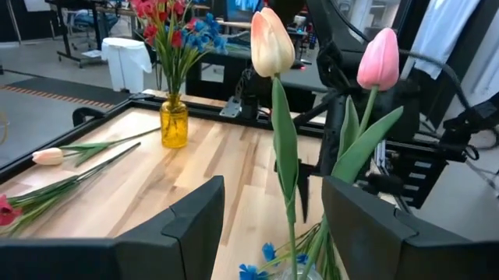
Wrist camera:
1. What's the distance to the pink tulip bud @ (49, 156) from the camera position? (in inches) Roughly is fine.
19
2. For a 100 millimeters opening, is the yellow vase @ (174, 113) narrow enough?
yes
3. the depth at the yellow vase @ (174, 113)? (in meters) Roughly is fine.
0.57
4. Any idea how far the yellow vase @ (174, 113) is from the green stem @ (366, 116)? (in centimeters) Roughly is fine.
46
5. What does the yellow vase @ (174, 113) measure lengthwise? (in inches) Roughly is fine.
5
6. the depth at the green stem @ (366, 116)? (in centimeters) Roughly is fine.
20
